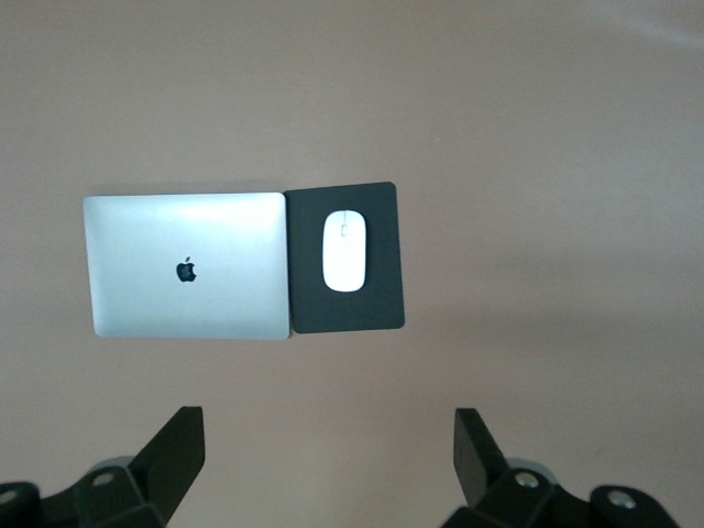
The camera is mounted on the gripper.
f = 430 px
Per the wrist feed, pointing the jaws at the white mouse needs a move up.
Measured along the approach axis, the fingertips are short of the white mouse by 43.7 cm.
